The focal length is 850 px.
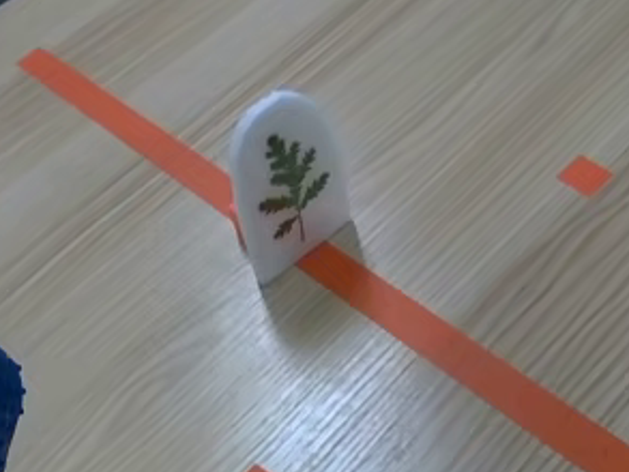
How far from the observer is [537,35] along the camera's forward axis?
483 millimetres

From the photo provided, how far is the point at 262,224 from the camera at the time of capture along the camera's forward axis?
0.356 meters

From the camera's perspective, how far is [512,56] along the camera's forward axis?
475 mm

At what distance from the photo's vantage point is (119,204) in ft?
1.481

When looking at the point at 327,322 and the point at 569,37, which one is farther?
the point at 569,37

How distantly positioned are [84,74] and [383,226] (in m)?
0.228

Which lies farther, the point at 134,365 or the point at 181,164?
the point at 181,164

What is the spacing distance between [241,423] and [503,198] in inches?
6.55

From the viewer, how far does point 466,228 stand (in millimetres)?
404

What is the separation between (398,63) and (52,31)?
0.761ft

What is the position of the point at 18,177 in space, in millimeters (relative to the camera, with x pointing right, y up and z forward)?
(-167, 33, 478)

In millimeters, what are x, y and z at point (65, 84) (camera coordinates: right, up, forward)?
(-152, 91, 523)

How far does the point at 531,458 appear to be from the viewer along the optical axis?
1.067 ft

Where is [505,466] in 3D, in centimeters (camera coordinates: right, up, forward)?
(7.5, -9.1, 32.5)

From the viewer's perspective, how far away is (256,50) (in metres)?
0.515

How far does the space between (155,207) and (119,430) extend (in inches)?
5.14

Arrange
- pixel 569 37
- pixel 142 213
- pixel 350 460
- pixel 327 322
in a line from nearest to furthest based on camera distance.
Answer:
pixel 350 460 < pixel 327 322 < pixel 142 213 < pixel 569 37

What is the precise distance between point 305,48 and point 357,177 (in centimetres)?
11.1

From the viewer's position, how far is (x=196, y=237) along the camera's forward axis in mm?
428

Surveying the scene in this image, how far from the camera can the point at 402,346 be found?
36.7 centimetres

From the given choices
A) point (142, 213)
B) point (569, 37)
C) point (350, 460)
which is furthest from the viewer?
point (569, 37)

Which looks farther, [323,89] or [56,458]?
[323,89]

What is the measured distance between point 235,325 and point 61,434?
0.304ft
